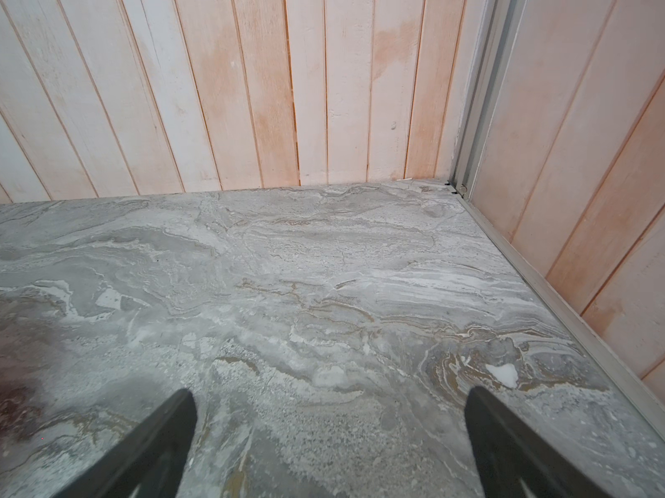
[request] In the actual world, the spot at 634,411 is how far from the spot at 372,358? Measure in cm.
[reply] about 17.5 cm
[request] In the actual world, the spot at 133,360 is how far from the spot at 16,171? Measure in cm.
[reply] about 45.5 cm
[request] In the actual world, the spot at 561,161 is how far from the spot at 537,72? Measure in cm.
[reply] about 10.9 cm
[request] How much distance separates the camera from the spot at 372,358? Measure in cm.
[reply] about 22.4 cm
[request] farther from camera: the spot at 537,72 than the spot at 133,360?
[reply] yes
[request] what is distance of the spot at 561,161 to the camera
Measure in cm.
[reply] about 31.8 cm
[request] So how far away from us is the spot at 634,411 in this picture? Measure in cm.
[reply] about 19.3 cm
[request] Checking: how far is the spot at 16,171 from my camera right now? Measure in cm.
[reply] about 44.0 cm
